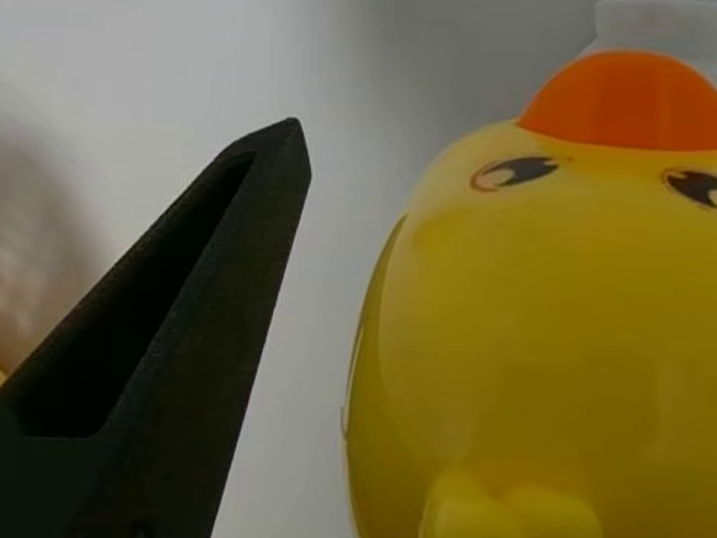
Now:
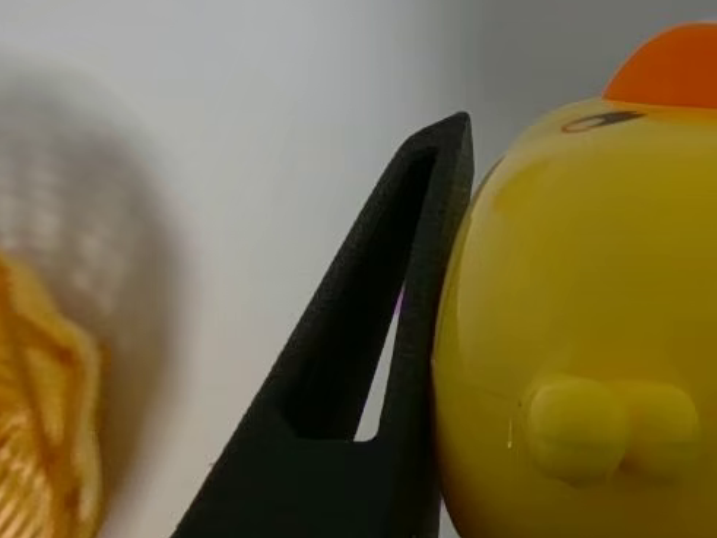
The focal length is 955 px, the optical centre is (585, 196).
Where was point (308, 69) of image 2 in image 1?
[235, 60]
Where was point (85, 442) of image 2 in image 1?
out of view
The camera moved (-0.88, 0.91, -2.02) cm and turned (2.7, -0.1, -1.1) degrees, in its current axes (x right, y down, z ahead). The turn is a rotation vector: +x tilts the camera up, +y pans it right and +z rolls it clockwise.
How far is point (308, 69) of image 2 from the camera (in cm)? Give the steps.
Match in image 1: (235, 60)
Lens distortion: small
With the camera's turn undone = (235, 60) rotated by (-2.7, 0.1, 1.1) degrees = (241, 99)
Shift in x = 241 - 308 = -67 px
Pixels from centre = 241 - 585 = -344 px
Depth = (focal length * move right - pixels from centre * move ahead) / shift = (955 * (-0.88) - (-344) * (-2.02)) / (-67) = (-840.4 - 694.88) / (-67) = -1535.28 / (-67) = 22.9 cm
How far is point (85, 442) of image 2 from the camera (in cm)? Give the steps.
Match in image 1: out of view, so can't triangulate
Depth ~ 19.7 cm
